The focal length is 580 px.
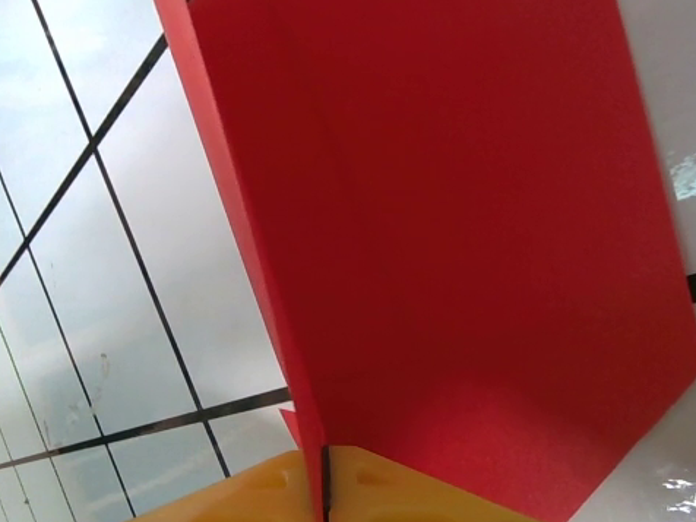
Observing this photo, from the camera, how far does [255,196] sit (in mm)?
132

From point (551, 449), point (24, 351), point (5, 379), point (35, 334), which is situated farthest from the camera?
point (5, 379)

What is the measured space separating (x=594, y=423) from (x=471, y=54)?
63 millimetres

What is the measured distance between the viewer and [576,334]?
0.10m

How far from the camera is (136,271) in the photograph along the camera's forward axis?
19.6 centimetres

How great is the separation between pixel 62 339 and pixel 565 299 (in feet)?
0.79

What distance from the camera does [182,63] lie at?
0.468ft

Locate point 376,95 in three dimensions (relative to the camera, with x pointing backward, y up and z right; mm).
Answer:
(-107, 30, 5)

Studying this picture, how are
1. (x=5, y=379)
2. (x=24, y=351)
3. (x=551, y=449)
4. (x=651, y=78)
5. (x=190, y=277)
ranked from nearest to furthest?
1. (x=651, y=78)
2. (x=551, y=449)
3. (x=190, y=277)
4. (x=24, y=351)
5. (x=5, y=379)

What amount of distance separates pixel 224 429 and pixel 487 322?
110mm

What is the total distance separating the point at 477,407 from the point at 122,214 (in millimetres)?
139

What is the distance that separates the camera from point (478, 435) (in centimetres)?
11.0

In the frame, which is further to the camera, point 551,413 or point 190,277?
point 190,277

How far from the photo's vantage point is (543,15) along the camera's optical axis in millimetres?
87

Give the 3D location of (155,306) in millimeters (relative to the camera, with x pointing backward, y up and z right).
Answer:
(-193, -15, -66)

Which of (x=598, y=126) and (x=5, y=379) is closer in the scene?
(x=598, y=126)

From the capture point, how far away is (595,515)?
103 mm

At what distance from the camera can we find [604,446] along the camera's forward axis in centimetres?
9.7

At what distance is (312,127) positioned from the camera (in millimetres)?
118

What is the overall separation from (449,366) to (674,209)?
4.7cm

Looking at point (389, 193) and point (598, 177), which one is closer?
point (598, 177)

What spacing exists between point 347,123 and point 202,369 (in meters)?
0.10

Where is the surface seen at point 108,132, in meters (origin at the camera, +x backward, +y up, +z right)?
(-0.185, 0.042, -0.079)
